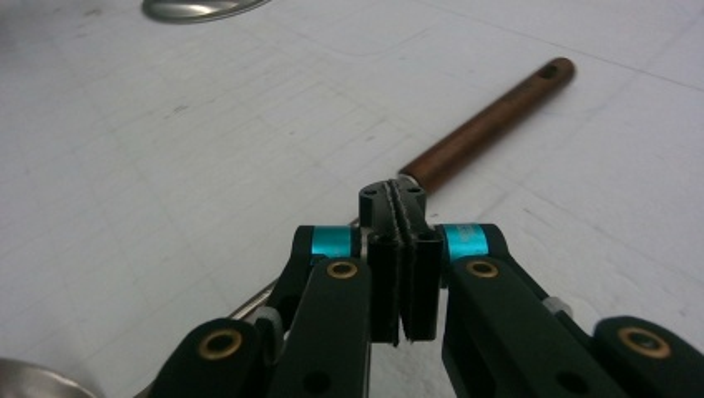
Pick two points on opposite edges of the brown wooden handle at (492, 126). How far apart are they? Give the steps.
Actual span ≈ 1.6 cm
Edge pixels: (481, 111), (500, 136)
Span in pixels = √((500 - 481)² + (136 - 111)²) = 31 px
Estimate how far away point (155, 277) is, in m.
0.143
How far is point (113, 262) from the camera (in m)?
0.151
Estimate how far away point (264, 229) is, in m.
0.154
